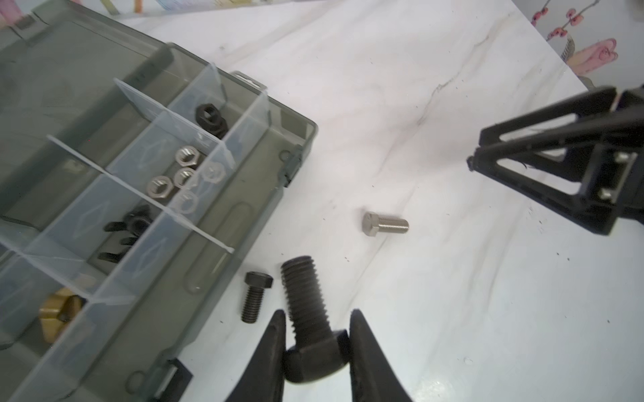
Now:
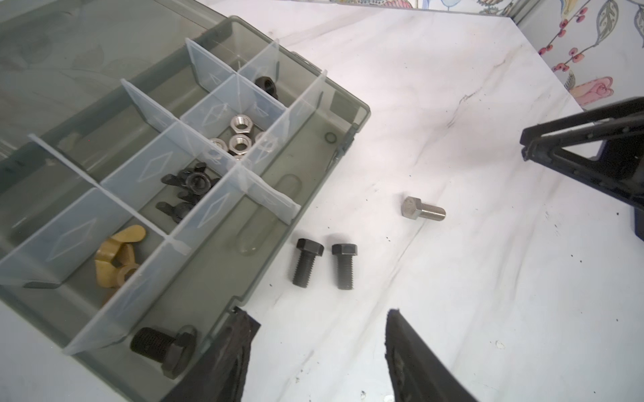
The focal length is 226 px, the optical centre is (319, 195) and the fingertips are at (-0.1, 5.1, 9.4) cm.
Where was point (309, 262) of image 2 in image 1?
[257, 296]
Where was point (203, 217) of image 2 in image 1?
[137, 267]
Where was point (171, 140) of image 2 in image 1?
[104, 190]
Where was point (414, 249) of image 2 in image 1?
[375, 267]
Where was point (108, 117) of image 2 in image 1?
[45, 172]
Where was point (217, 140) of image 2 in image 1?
[162, 178]
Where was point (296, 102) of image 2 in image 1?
[230, 132]
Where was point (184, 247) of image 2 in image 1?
[122, 298]
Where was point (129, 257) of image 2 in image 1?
[74, 311]
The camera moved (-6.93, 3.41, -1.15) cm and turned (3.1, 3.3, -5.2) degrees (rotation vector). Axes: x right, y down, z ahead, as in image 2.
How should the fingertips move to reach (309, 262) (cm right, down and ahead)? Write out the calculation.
Match in image 1: (257, 296)
Lens distortion: small
Without the rotation = (257, 296) rotated by (-3.1, -3.3, 5.2) degrees = (231, 306)
Parallax in x = 231 - 309 = -78 px
Pixels from centre = 231 - 319 = -88 px
Depth = (focal length * move right - pixels from centre * move ahead) / parallax = (226 * (-6.93) - (-88) * (-1.15)) / (-78) = (-1566.18 - 101.2) / (-78) = -1667.38 / (-78) = 21.4 cm
Right of the camera ~ -0.9 cm
Down from the camera ~ 6.0 cm
From the fingertips = (right, down, depth) - fingertips = (-0.9, 6.0, 21.4) - (-0.1, 5.1, 9.4) = (-0.8, 0.9, 12.0) cm
Between the fingers? no
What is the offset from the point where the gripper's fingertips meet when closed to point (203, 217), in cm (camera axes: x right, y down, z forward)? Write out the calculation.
Match in image 1: (137, 267)
Lens distortion: small
Without the rotation = (137, 267) rotated by (-3.1, -3.3, 5.2) degrees = (104, 266)
Parallax in x = 104 - 203 = -99 px
Pixels from centre = 104 - 319 = -215 px
Depth = (focal length * move right - pixels from centre * move ahead) / parallax = (226 * (-6.93) - (-215) * (-1.15)) / (-99) = (-1566.18 - 247.25) / (-99) = -1813.43 / (-99) = 18.3 cm
Right of the camera = (x - centre x) * depth / focal length = (203 - 319) * 18.3 / 226 = -9.4 cm
Down from the camera = (y - centre y) * depth / focal length = (217 - 195) * 18.3 / 226 = 1.8 cm
From the fingertips = (right, down, depth) - fingertips = (-9.4, 1.8, 18.3) - (-0.1, 5.1, 9.4) = (-9.3, -3.3, 8.9) cm
Between the fingers? no
